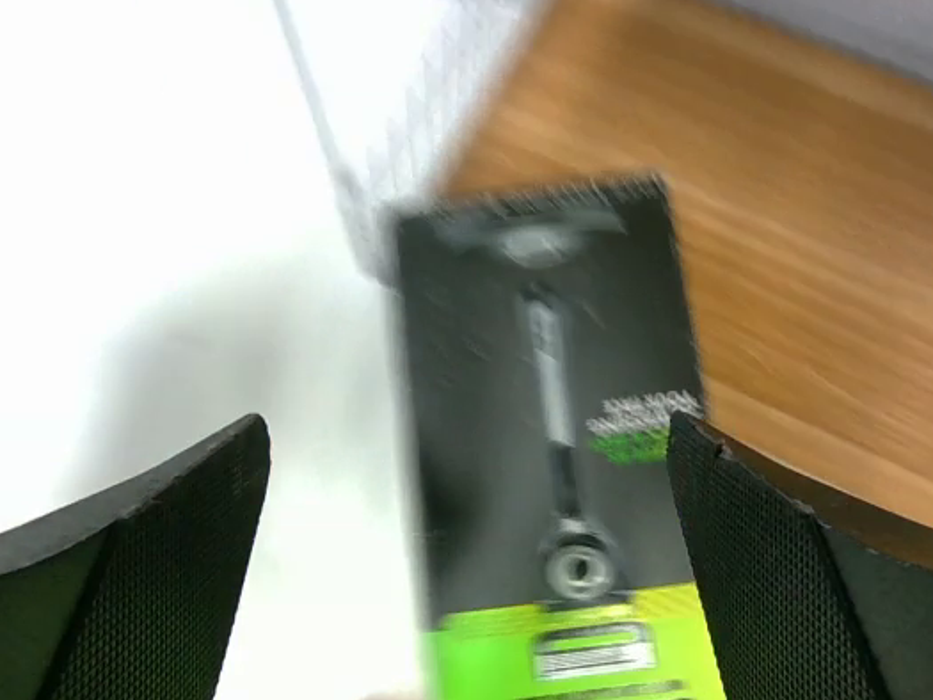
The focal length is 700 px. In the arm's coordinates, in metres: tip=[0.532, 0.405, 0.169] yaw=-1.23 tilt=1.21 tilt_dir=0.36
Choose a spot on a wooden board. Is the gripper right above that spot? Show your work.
Wooden board: pixel (861, 210)
Where the gripper would land: (474, 481)
Error right in the picture ≈ 0.165 m
Error up in the picture ≈ 0.119 m
Picture right, in the arm's axes = (cos(yaw), sin(yaw)) = (cos(-1.23), sin(-1.23)) = (0.334, -0.942)
Picture up, in the arm's axes = (-sin(yaw), cos(yaw)) = (0.942, 0.334)
Move = error right × picture right + error up × picture up = 0.165 × (0.334, -0.942) + 0.119 × (0.942, 0.334) = (0.167, -0.116) m
Goal = tip + move = (0.532, 0.405) + (0.167, -0.116) = (0.699, 0.289) m
Distance to move = √(0.167² + (-0.116)²) = 0.203 m
Lined up (within 0.02 m)? 0.203 ≥ 0.02, so no
